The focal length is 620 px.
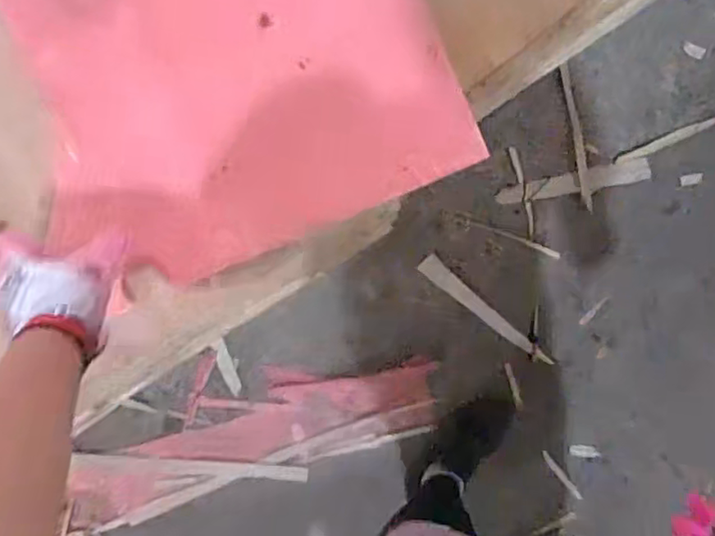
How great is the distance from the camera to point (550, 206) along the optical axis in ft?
4.181

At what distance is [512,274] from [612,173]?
0.311 m

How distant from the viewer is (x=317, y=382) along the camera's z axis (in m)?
1.384

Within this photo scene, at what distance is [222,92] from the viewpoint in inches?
28.91

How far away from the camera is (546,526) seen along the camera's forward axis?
127.4cm

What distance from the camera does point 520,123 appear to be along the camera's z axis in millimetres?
1254

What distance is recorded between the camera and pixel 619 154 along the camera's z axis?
1.255 meters

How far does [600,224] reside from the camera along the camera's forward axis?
1261mm

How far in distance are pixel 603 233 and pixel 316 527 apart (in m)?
0.879

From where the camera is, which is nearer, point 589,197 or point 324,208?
point 324,208

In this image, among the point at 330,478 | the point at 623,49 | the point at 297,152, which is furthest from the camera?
the point at 330,478

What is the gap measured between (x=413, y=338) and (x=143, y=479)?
631 millimetres

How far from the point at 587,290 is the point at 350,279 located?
0.511 meters

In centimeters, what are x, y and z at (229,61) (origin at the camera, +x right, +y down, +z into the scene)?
(-14.0, -24.3, 73.6)

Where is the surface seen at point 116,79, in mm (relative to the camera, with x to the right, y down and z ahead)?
(-261, -217, 742)

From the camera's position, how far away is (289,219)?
73.4 cm

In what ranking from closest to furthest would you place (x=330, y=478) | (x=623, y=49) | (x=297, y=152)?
1. (x=297, y=152)
2. (x=623, y=49)
3. (x=330, y=478)

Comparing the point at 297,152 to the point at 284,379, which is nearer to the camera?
the point at 297,152

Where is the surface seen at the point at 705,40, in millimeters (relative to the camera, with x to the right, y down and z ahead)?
(774, -506, 1217)

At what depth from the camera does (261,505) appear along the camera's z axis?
56.39 inches

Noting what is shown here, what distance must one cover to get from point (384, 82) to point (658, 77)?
0.850 meters

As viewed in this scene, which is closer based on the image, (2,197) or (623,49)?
(2,197)

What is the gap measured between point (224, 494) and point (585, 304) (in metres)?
0.873
